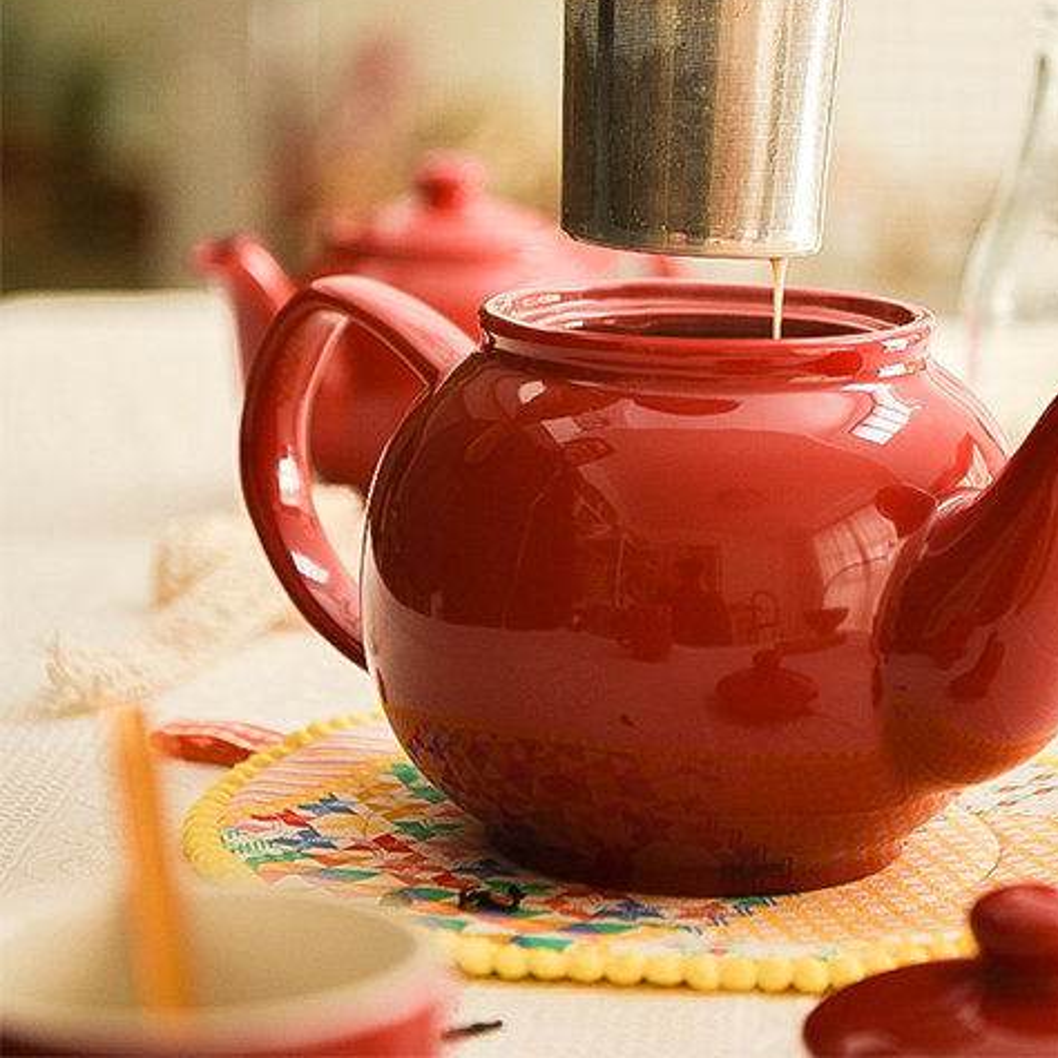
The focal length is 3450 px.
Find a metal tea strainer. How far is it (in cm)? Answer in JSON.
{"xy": [699, 34], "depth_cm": 79.8}
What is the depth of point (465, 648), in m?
0.77
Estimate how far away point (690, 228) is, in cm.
80.9
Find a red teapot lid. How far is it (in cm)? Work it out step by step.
Location: (449, 219)
Endpoints: (331, 219), (581, 251)
Span in pixels = √((581 - 331)² + (251 - 219)²) = 252 px
Physical span ≈ 8.8 cm
Depth = focal length · physical span / span in pixels = 3450 · 8.8 / 252 = 120.5 cm
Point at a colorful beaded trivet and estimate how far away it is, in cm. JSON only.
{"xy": [655, 938], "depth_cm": 75.0}
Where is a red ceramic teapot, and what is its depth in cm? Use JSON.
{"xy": [704, 565], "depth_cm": 75.5}
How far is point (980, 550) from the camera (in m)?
0.76
